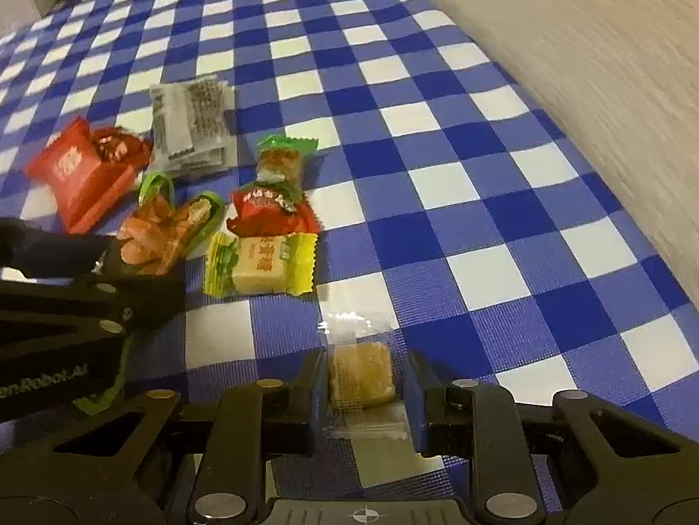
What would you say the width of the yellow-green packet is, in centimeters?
Approximately 2.3 cm.

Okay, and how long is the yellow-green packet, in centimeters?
Approximately 4.5 cm.

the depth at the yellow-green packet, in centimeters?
Approximately 19.3 cm.

